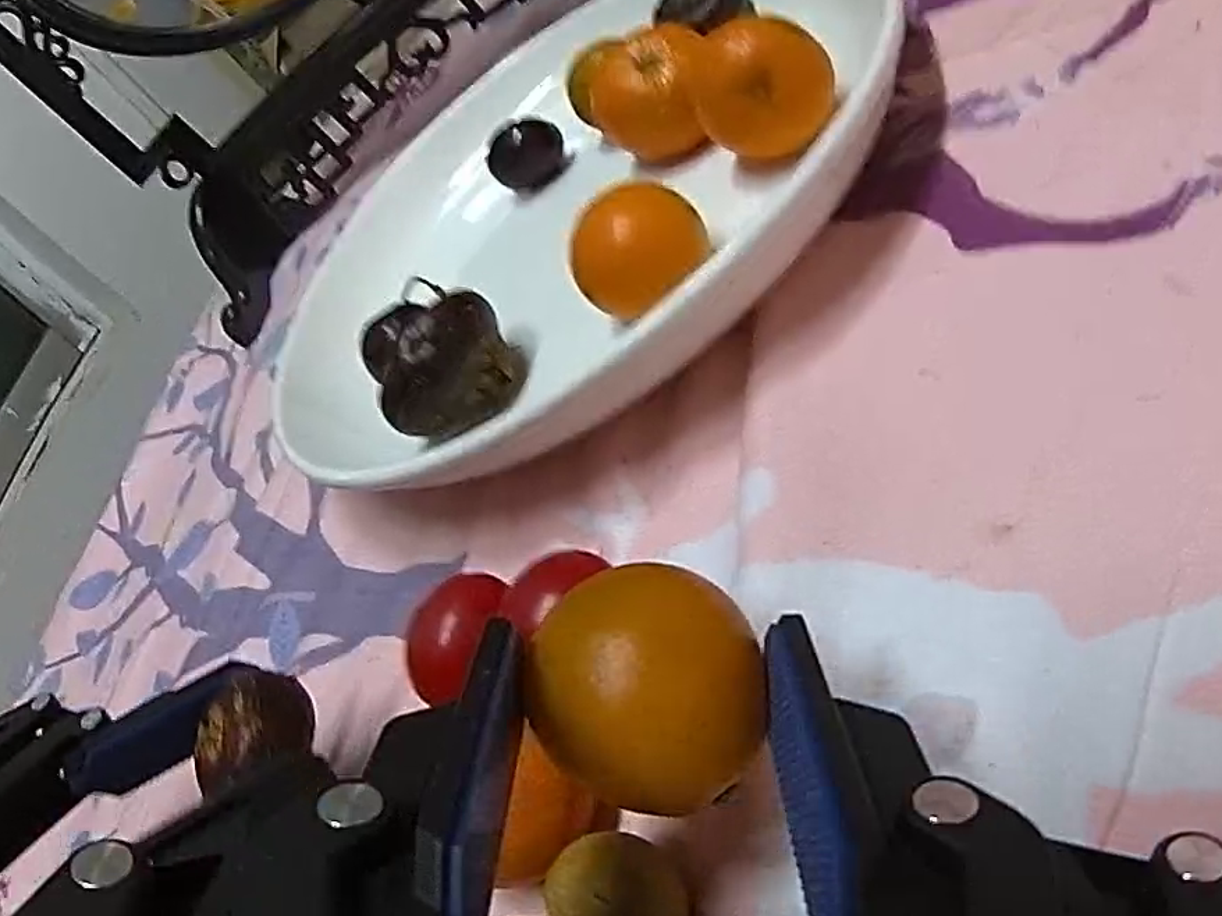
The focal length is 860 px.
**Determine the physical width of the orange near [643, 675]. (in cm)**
About 3.5 centimetres.

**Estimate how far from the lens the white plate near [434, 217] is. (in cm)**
35.8 centimetres.

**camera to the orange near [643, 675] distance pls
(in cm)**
Maybe 11.0 centimetres.

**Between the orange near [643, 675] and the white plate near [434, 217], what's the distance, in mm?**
About 293 millimetres apart.

